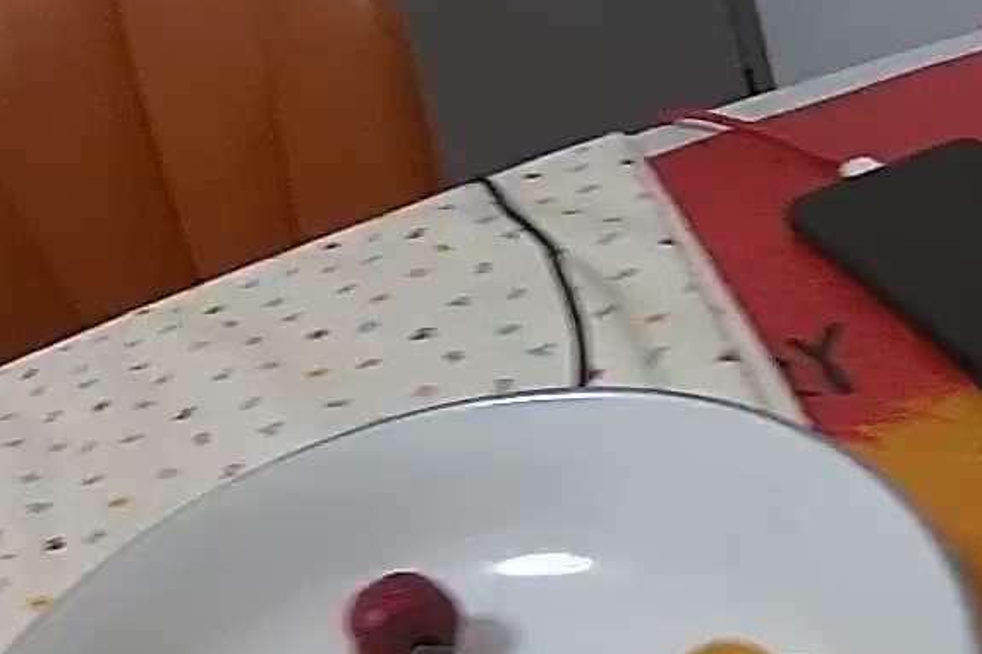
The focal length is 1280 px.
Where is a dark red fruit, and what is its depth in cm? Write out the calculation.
Location: (399, 610)
Endpoints: (353, 646), (446, 593)
Apparent size = √((446 − 353)² + (646 − 593)²) = 107 px
Physical size ≈ 2.3 cm
Depth = focal length × physical size / apparent size = 1280 × 2.3 / 107 = 27.5 cm
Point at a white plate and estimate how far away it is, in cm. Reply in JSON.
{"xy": [598, 532], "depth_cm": 27.8}
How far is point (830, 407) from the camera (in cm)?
33.9
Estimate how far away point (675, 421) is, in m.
0.273
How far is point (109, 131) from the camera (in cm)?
97.4
